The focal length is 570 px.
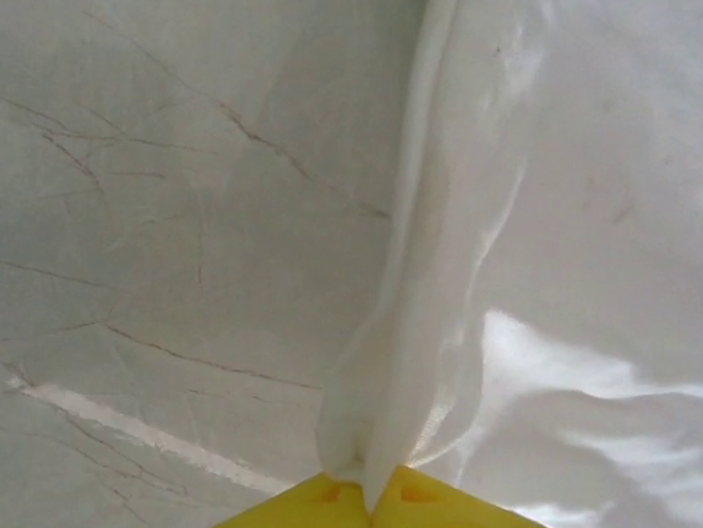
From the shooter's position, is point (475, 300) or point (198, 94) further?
point (475, 300)

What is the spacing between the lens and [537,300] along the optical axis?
0.552 feet

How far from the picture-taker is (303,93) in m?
0.127

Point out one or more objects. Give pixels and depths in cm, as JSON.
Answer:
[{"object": "white cloth", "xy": [635, 223], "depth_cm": 17.6}]

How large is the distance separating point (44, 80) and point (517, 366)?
0.463ft

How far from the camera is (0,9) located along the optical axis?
103mm

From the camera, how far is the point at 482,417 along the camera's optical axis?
6.69 inches

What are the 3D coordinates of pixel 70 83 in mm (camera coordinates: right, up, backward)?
(-54, 34, -110)

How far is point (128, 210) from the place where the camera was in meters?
0.119

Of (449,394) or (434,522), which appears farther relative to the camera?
(449,394)

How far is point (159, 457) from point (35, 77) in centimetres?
8.6

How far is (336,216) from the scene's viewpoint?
0.137m

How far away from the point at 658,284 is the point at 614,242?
1.10 inches

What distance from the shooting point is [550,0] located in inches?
5.71

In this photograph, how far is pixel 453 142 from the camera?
145 mm

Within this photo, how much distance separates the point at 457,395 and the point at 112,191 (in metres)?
0.107

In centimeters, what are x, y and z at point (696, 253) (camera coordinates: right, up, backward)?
(11.7, 0.3, -18.9)

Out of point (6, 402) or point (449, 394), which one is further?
point (449, 394)
